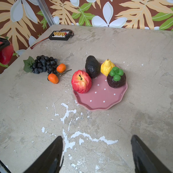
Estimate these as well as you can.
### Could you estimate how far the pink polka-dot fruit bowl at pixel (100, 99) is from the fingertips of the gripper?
It measures 0.239 m.

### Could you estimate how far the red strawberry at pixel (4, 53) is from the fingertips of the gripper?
It measures 0.357 m.

